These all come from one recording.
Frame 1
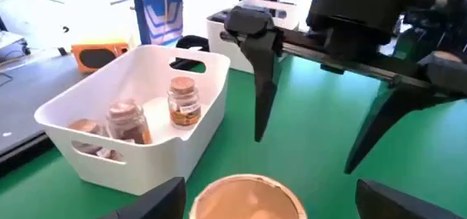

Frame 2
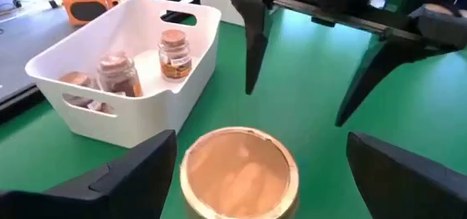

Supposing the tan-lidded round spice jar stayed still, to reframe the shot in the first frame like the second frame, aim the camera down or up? Down
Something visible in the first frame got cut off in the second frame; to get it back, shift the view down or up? Up
